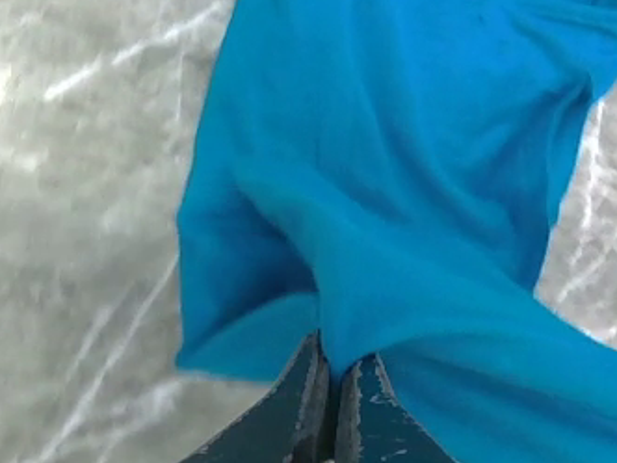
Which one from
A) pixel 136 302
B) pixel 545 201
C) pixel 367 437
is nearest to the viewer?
pixel 367 437

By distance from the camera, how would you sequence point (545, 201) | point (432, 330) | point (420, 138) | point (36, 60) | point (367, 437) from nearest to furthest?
point (367, 437)
point (432, 330)
point (36, 60)
point (420, 138)
point (545, 201)

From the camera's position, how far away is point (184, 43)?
12.06 inches

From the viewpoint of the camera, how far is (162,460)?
318mm

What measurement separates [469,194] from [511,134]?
40mm

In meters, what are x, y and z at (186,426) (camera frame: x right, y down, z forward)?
(-0.053, 0.086, 0.321)

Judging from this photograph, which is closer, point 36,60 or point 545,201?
point 36,60

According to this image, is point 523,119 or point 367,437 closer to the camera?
point 367,437

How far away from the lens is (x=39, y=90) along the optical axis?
286 mm

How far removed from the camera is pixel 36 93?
0.286 m

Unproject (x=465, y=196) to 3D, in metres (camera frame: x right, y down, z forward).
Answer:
(0.076, -0.017, 0.347)

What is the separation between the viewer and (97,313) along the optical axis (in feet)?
0.990

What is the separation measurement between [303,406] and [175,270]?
21.7 cm

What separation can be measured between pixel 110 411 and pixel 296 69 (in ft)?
0.533

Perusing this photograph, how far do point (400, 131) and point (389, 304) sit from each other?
0.653 ft

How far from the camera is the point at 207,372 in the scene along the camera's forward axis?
321mm

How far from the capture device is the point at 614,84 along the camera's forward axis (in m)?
0.405

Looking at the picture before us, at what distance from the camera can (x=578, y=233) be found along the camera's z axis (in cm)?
40.4

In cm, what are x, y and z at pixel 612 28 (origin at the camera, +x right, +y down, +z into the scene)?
(15.8, -10.6, 37.0)

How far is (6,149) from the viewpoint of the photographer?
0.930ft

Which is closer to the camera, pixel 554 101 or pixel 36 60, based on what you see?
pixel 36 60

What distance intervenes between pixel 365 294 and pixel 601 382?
0.063 metres

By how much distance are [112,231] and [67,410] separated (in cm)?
7.4
